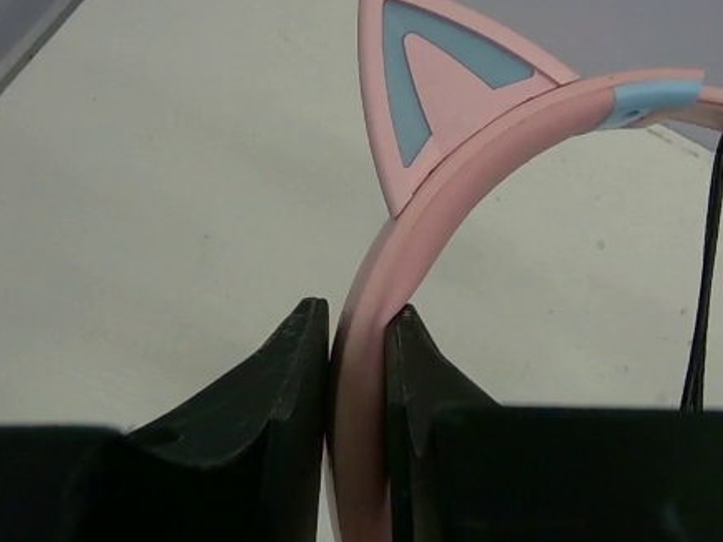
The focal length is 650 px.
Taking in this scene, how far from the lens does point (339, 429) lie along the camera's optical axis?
127mm

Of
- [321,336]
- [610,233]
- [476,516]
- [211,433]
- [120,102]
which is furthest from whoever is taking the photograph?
[610,233]

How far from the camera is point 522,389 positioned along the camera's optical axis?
1.579 feet

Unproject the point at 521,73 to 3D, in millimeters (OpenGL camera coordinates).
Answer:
(35, 43, -138)

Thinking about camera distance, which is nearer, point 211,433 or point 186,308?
point 211,433

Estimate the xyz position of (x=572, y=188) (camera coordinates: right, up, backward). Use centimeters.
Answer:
(18.5, 7.2, -55.9)

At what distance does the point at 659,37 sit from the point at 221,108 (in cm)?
37.1

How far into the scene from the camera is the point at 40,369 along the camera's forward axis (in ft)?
1.350

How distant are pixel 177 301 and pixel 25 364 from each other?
98 millimetres

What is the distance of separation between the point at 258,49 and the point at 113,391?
0.294 m

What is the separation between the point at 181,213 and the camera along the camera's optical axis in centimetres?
46.8

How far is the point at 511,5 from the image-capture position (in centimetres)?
56.8

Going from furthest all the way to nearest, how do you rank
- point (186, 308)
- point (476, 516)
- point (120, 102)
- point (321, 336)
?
point (120, 102), point (186, 308), point (321, 336), point (476, 516)

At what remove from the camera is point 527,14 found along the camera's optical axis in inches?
22.37

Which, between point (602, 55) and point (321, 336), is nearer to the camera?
point (321, 336)

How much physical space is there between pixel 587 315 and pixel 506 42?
16.39 inches

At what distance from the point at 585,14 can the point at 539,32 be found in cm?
4.6

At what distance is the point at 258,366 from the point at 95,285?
1.215 feet

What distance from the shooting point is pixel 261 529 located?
0.066 metres

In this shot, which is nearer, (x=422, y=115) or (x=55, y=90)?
(x=422, y=115)

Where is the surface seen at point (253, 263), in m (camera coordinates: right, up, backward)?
(-0.077, 0.006, -0.468)

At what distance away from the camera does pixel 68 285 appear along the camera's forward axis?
0.433 m

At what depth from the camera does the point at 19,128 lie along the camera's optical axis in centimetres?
46.2
